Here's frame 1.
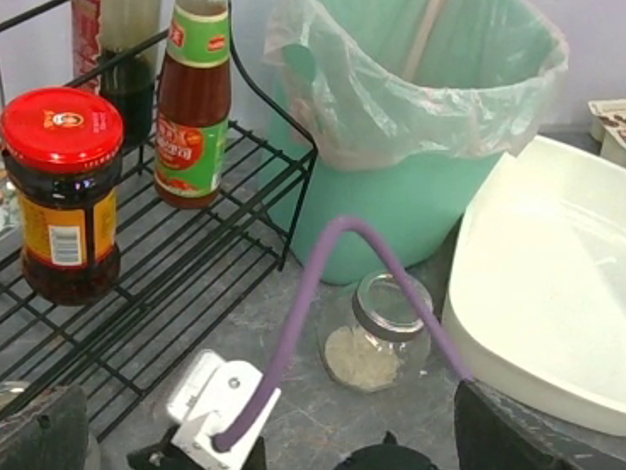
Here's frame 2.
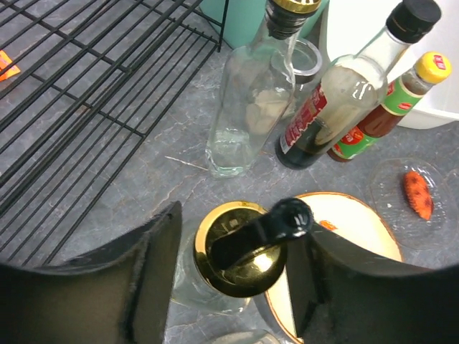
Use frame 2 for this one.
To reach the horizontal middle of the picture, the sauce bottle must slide left.
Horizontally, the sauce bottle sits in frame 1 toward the left.
